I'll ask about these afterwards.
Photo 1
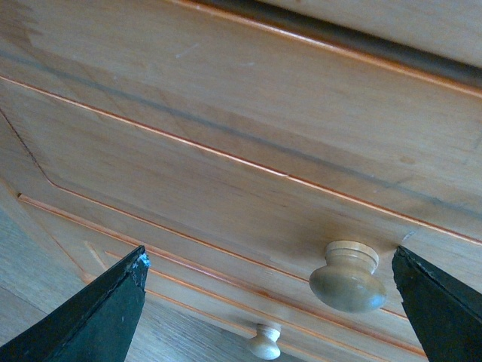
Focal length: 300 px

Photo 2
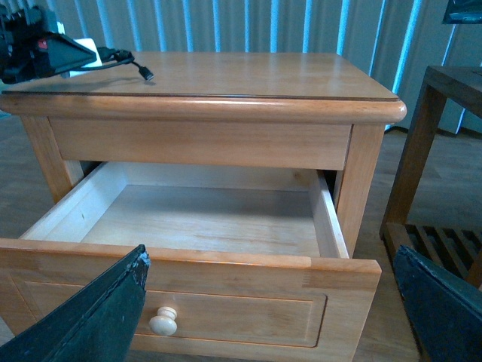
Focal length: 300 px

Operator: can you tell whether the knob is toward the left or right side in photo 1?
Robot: right
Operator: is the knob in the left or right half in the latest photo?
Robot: left
